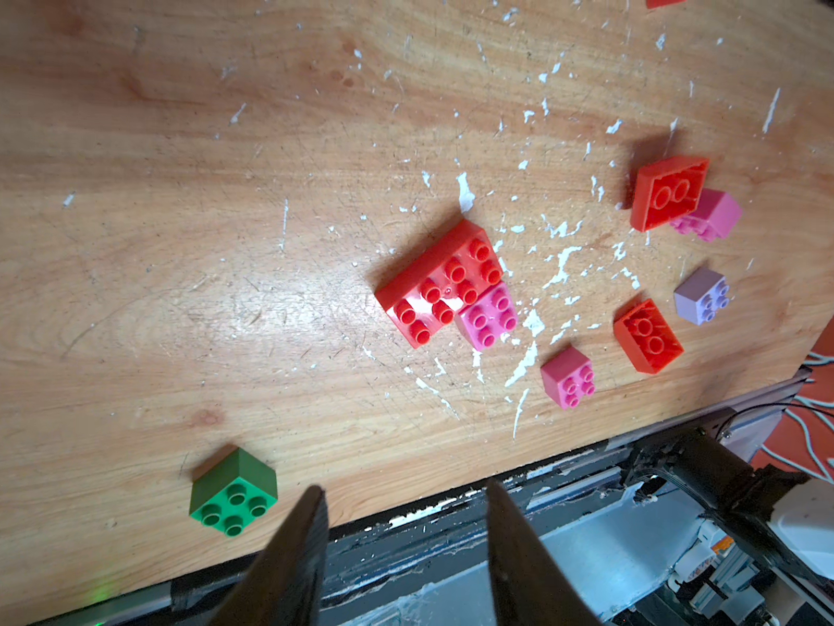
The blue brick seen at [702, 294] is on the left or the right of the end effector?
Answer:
Right, no doubt.
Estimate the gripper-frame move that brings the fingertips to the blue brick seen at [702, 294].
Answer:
You'd move 0.247 m right, 0.036 m down and 0.197 m forward.
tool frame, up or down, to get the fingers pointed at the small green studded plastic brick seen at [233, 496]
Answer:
It's down.
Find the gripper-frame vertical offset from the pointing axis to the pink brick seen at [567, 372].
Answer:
It's 0.073 m down in the gripper's frame.
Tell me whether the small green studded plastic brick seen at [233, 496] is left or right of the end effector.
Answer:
That's left.
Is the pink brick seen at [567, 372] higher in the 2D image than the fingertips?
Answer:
Yes.
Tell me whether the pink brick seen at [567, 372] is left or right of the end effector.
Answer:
That's right.
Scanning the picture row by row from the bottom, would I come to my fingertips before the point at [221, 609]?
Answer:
No.
